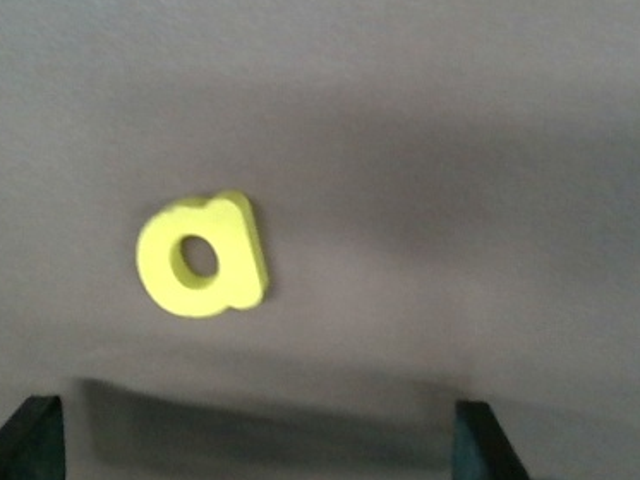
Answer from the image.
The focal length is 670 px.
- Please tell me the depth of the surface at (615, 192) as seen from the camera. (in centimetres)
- 13.8 cm
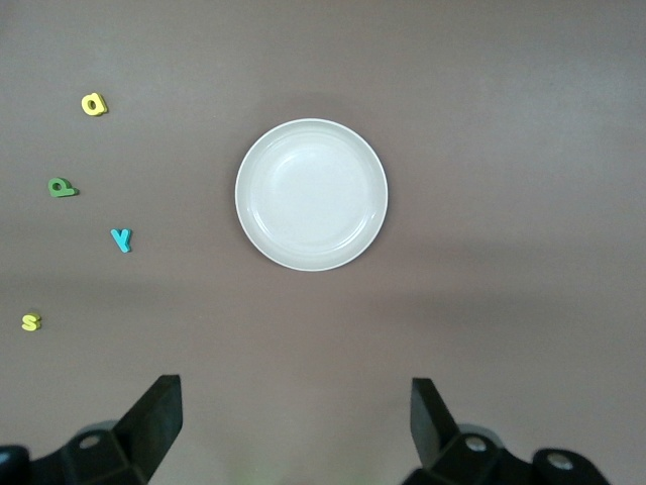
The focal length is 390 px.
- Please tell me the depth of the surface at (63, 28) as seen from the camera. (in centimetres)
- 47.8 cm
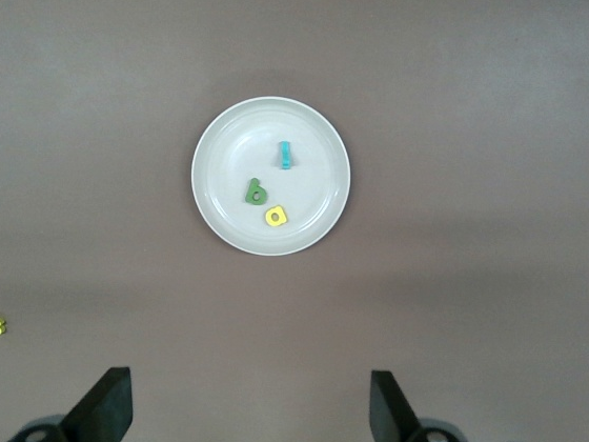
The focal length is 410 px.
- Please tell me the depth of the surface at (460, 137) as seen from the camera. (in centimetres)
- 52.7 cm
